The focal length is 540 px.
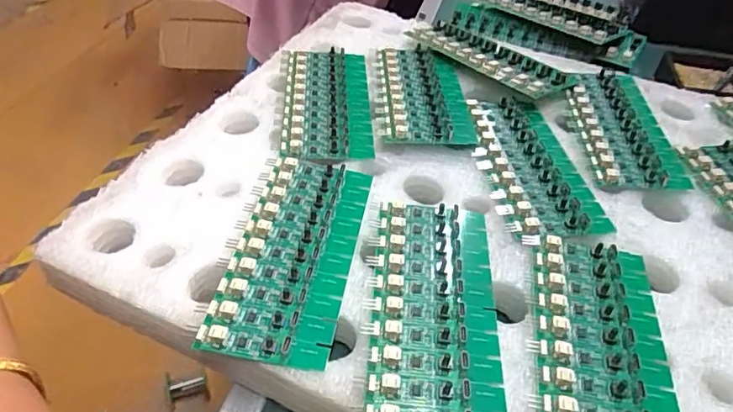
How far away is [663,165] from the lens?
0.362 metres

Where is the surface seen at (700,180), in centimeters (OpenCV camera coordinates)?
(21.8, -1.7, 35.4)

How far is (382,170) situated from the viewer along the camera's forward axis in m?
0.355

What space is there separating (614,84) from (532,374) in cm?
27.5

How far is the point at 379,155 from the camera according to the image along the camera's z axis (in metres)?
0.362

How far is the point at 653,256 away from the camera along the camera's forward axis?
12.45 inches

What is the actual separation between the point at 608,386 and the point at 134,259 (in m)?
0.244

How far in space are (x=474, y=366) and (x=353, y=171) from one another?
14.7cm

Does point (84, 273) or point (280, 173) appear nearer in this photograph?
point (84, 273)

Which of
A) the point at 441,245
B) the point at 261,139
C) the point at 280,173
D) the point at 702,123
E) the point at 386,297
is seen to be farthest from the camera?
the point at 702,123

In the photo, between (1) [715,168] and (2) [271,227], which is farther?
(1) [715,168]

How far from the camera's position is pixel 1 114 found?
2.007 m

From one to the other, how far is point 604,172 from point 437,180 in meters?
0.110

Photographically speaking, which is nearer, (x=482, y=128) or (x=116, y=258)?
(x=116, y=258)

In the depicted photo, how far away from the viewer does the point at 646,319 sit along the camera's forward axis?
27.6cm

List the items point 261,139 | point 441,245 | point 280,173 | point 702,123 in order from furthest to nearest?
point 702,123 > point 261,139 > point 280,173 > point 441,245

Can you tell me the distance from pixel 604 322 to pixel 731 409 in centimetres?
6.3

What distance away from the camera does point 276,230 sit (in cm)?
30.4

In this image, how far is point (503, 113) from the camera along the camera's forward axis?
15.82 inches

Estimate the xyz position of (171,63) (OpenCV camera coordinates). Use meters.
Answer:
(-0.522, -0.381, 1.453)

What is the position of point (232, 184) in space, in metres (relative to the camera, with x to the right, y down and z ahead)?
(-0.083, -0.013, 0.335)

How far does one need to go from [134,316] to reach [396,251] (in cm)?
14.0

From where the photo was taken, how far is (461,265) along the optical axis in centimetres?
29.2
